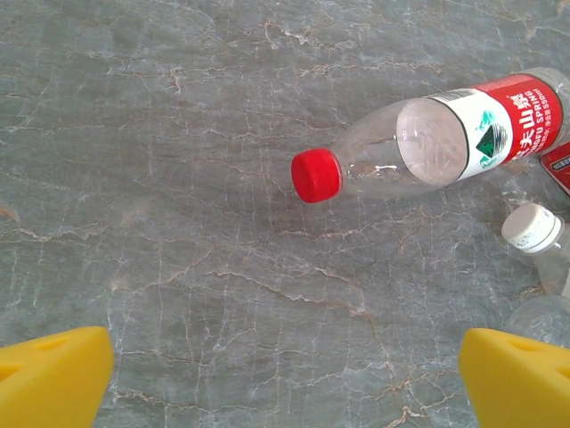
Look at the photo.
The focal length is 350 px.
Tell me if the white cap near (531, 227) is up or down from the bottle near (414, 146) in this photo. Answer in JSON.
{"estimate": "down"}

If the bottle near (414, 146) marks the destination, how far should the red cap near (315, 169) travel left/right, up/down and forward/back as the camera sees it? (Unit: cm) Use signs: + is right and up and forward. Answer in JSON.
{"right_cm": 6.1, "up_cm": 1.6, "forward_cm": 1.1}

Would a rightward motion of the gripper carry it toward the white cap near (531, 227)? Answer in JSON.
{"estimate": true}

